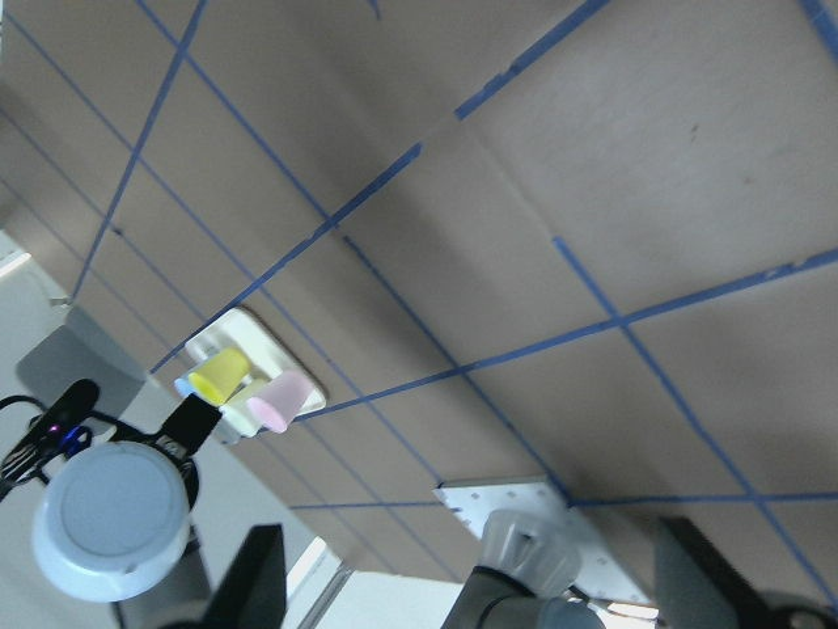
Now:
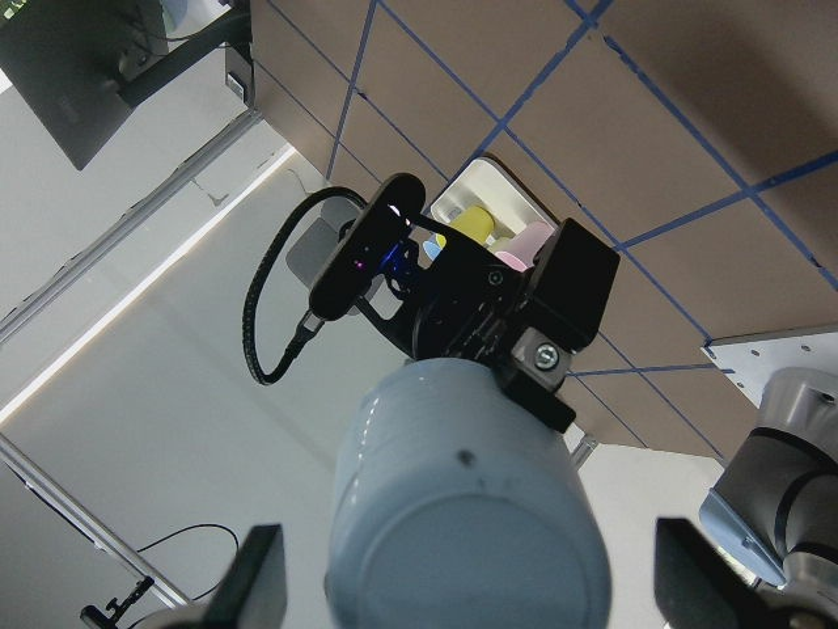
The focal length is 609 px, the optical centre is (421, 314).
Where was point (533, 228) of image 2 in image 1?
[288, 375]
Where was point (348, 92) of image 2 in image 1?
[102, 226]
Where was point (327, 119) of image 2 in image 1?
[77, 245]
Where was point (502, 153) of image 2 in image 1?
[257, 307]
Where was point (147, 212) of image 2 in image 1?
out of view
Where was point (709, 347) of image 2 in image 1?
[440, 489]
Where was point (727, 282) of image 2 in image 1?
[450, 437]
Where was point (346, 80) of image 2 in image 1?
[100, 215]
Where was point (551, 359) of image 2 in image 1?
moved
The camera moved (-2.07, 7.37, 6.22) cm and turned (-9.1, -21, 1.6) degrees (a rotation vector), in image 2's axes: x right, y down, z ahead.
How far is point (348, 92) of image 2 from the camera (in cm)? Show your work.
Match in image 1: (102, 226)
Lens distortion: small
Without the rotation = (102, 226) rotated by (9.1, 21, -1.6) degrees = (341, 144)
Disparity in y = 144 - 92 = 52 px
Pixels from centre = 144 - 314 = -170 px
Depth = (focal length × move down - pixels from centre × move ahead) / disparity = (609 × 7.37 - (-170) × 6.22) / 52 = (4488.33 - (-1057.4)) / 52 = 5545.73 / 52 = 106.6 cm
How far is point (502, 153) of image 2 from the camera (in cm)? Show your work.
Match in image 1: (257, 307)
Lens distortion: small
Without the rotation = (257, 307) rotated by (9.1, 21, -1.6) degrees = (483, 211)
Disparity in y = 211 - 153 = 58 px
Pixels from centre = 211 - 314 = -103 px
Depth = (focal length × move down - pixels from centre × move ahead) / disparity = (609 × 7.37 - (-103) × 6.22) / 58 = (4488.33 - (-640.66)) / 58 = 5128.99 / 58 = 88.4 cm
